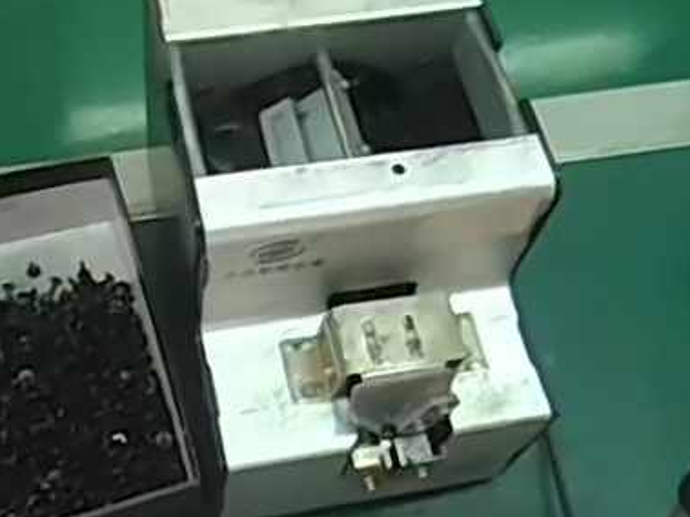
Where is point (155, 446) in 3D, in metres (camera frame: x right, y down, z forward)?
(-0.078, 0.077, 0.416)

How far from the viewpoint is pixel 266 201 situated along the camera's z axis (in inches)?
13.11

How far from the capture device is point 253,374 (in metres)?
0.376

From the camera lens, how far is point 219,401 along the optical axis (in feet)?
1.209

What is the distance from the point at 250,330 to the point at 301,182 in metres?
0.072

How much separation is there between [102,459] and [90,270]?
0.327 ft

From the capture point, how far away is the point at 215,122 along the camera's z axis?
1.367 feet

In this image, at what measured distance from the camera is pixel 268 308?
386 mm

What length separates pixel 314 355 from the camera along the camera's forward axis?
380 mm

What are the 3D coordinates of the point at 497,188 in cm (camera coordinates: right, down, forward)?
(5.0, -2.4, 34.8)

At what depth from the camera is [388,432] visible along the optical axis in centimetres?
37.7

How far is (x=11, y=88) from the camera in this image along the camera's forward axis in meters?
0.878

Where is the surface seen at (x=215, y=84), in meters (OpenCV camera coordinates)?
(-0.051, -0.069, 0.398)

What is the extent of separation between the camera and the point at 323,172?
34.1 centimetres
